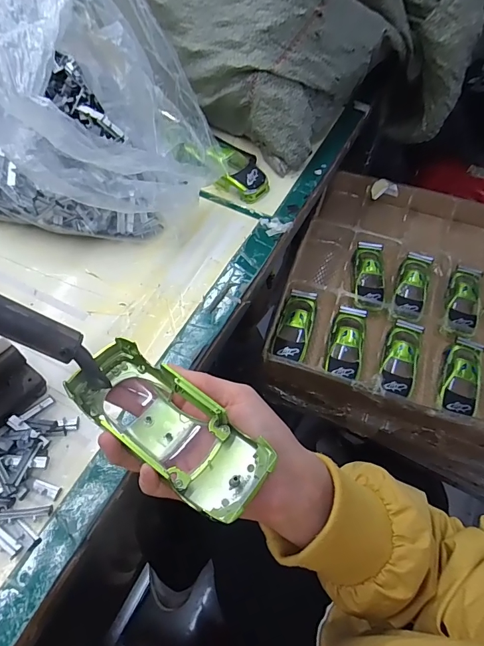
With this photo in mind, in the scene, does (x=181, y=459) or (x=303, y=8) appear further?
(x=303, y=8)

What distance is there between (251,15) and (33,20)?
0.967 ft

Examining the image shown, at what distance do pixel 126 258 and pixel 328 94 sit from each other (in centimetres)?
37.2

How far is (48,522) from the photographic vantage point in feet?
0.985

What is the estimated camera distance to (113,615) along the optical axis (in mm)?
724

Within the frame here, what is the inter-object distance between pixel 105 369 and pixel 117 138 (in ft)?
1.260

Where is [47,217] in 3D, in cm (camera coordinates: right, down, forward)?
(-22.0, -11.6, 44.0)

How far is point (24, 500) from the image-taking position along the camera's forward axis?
0.308 metres

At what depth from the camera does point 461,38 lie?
0.641m

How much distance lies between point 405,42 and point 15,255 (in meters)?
0.651

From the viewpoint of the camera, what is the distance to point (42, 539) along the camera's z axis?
294 millimetres

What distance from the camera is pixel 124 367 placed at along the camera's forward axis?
10.37 inches

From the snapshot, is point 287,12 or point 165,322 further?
point 287,12

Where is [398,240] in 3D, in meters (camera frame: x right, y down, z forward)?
(0.277, -0.144, 0.713)

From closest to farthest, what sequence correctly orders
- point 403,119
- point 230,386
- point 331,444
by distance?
point 230,386 → point 403,119 → point 331,444

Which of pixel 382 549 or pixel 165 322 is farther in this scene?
pixel 165 322

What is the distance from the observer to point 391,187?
791mm

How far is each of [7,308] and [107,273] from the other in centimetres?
26.1

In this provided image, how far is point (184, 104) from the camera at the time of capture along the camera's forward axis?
493 mm

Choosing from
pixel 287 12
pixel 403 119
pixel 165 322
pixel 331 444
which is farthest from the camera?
pixel 331 444

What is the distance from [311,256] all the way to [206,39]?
1.194 ft

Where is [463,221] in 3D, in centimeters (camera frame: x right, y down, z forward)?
(45.0, -20.2, 82.3)

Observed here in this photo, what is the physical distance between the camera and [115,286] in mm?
445
